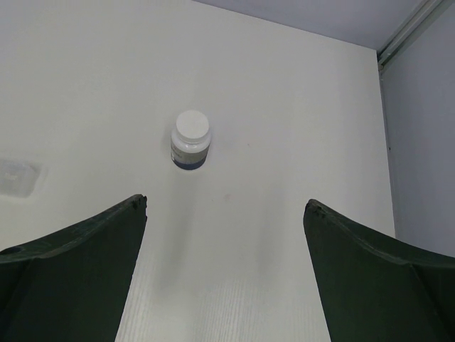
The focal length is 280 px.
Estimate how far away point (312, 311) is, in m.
0.351
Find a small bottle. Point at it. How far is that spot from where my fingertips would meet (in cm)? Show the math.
Where the fingertips would meet: at (223, 204), depth ≈ 14.9 cm
Small bottle: at (190, 135), depth ≈ 31.6 cm
Forward = object depth − fingertip depth = 31.6 − 14.9 = 16.7 cm
Right of the fingertips ≈ -4.1 cm
Down from the fingertips ≈ -5.8 cm
Distance = √(forward² + right² + down²) = √(16.7² + (-4.1)² + (-5.8)²) = 18.1 cm
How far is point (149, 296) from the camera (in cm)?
32.3
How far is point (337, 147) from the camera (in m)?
0.454
